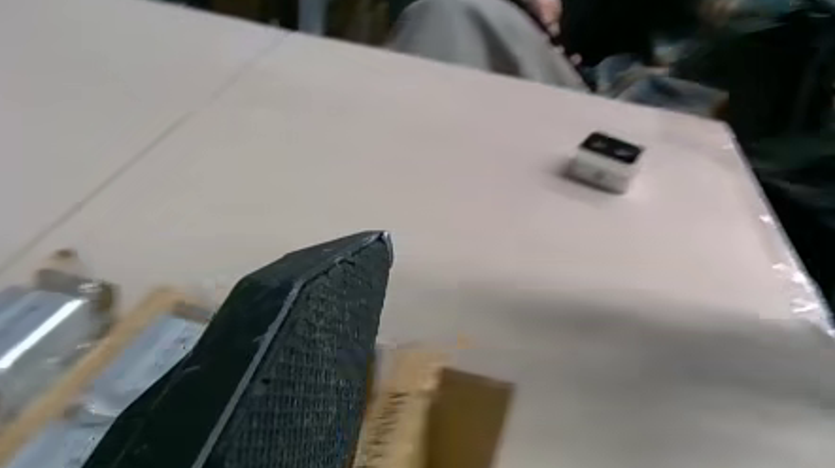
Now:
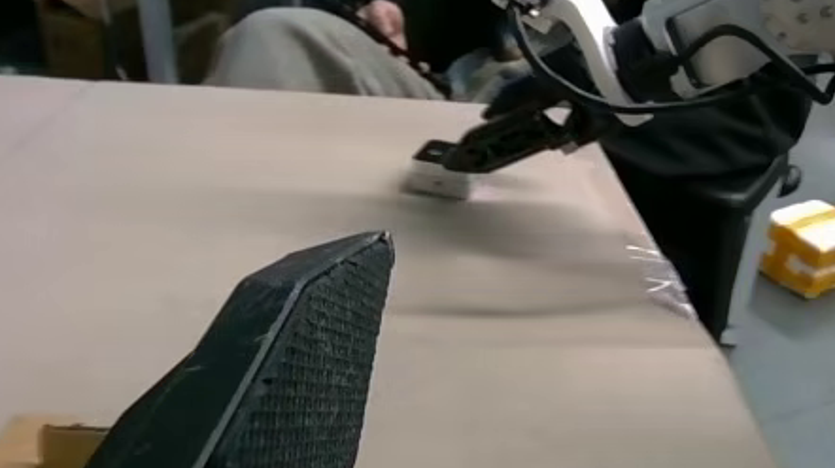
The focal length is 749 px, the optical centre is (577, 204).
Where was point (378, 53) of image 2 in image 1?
[540, 42]
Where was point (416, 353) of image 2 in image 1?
[584, 332]
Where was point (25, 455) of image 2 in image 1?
hidden
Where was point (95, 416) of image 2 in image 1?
hidden
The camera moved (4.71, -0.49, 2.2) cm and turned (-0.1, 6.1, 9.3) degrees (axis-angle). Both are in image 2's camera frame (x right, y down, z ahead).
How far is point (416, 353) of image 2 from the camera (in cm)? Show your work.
Match in image 1: (584, 332)
Lens distortion: small
With the camera's turn undone = (584, 332) rotated by (0.1, -6.1, -9.3) degrees = (525, 335)
Shift in x = 525 - 416 = 109 px
Pixels from centre = 525 - 577 = -52 px
Depth = (focal length * move right - pixels from centre * move ahead) / shift = (749 * 4.71 - (-52) * 2.2) / 109 = (3527.79 - (-114.4)) / 109 = 3642.19 / 109 = 33.4 cm
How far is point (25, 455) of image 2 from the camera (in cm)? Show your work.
Match in image 1: hidden, so can't triangulate
Depth: about 20.8 cm
